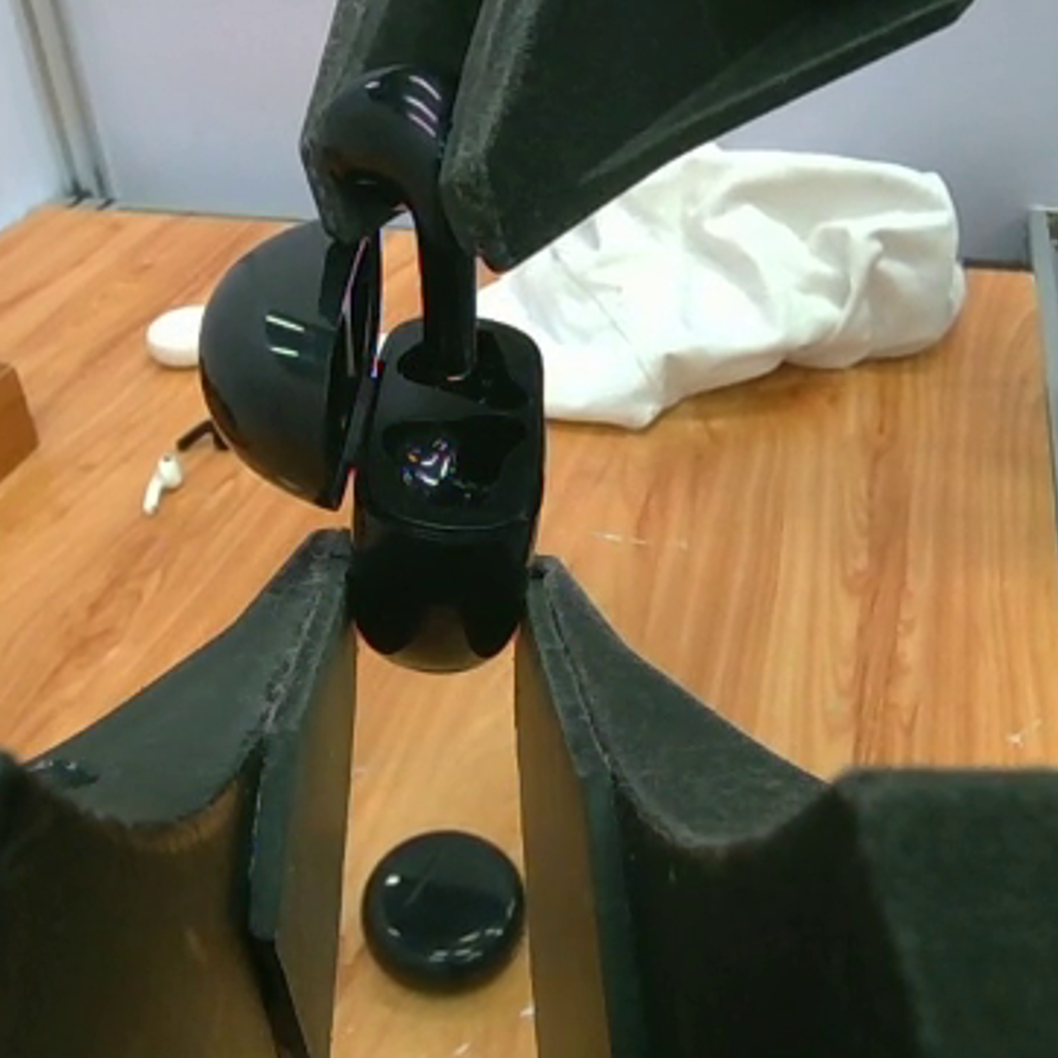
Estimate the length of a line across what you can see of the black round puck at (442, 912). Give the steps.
Real span ≈ 4.5 cm
Edge pixels: (442, 831), (442, 989)
Span in pixels = 989 - 831 = 158 px
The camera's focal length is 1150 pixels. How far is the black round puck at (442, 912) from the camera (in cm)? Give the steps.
Distance = focal length × real span / span in pixels = 1150 × 4.5 / 158 = 32.8 cm
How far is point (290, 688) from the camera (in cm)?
9.3
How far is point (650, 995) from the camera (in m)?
0.058
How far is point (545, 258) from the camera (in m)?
0.653
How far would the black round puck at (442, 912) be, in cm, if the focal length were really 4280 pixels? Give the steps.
Distance = focal length × real span / span in pixels = 4280 × 4.5 / 158 = 121.9 cm
